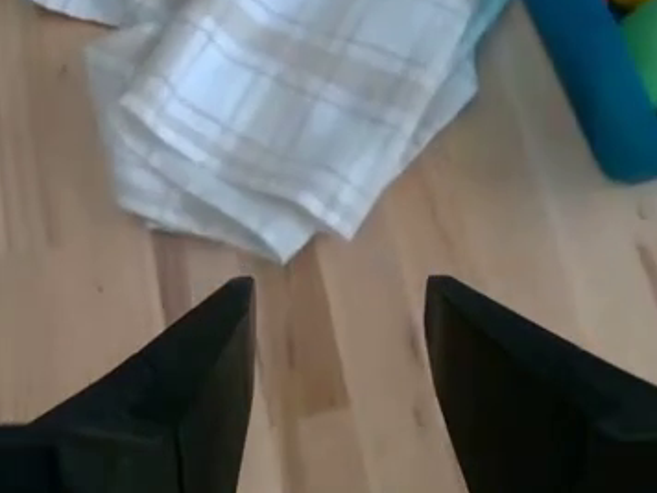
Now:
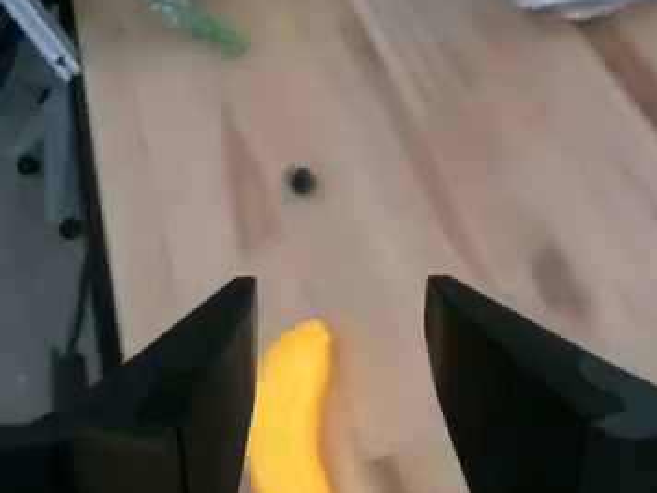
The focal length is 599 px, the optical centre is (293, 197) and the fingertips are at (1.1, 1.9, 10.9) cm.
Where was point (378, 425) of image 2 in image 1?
out of view
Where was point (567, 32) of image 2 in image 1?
[143, 233]
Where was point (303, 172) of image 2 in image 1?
out of view
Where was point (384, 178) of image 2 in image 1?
out of view
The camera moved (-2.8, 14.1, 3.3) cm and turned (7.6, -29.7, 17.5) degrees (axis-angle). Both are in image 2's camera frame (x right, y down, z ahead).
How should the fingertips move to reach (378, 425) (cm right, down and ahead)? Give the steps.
In image 1: out of view, so can't triangulate
Depth by eye ≈ 27.7 cm
Right of the camera = (x - centre x) · depth / focal length = (378 - 293) · 27.7 / 599 = 3.9 cm
Down from the camera = (y - centre y) · depth / focal length = (425 - 197) · 27.7 / 599 = 10.5 cm
Offset = (right, down, depth) - fingertips = (3.9, 10.5, 27.7) - (1.1, 1.9, 10.9) = (2.8, 8.6, 16.8) cm
Is that point where the fingertips would close? no
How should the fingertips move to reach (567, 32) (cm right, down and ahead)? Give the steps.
In image 1: (143, 233)
Lens distortion: small
With the camera's turn undone = (143, 233) rotated by (-7.6, 29.7, -17.5) degrees = (488, 312)
Disparity in y = 312 - 32 = 280 px
Pixels from centre = 312 - 197 = 115 px
Depth = (focal length · move down - pixels from centre · move ahead) / disparity = (599 · 14.1 - 115 · 3.3) / 280 = (8445.9 - 379.5) / 280 = 8066.4 / 280 = 28.8 cm
Right of the camera = (x - centre x) · depth / focal length = (567 - 293) · 28.8 / 599 = 13.2 cm
Down from the camera = (y - centre y) · depth / focal length = (32 - 197) · 28.8 / 599 = -7.9 cm
Offset = (right, down, depth) - fingertips = (13.2, -7.9, 28.8) - (1.1, 1.9, 10.9) = (12.1, -9.8, 17.9) cm
Is that point where the fingertips would close? no
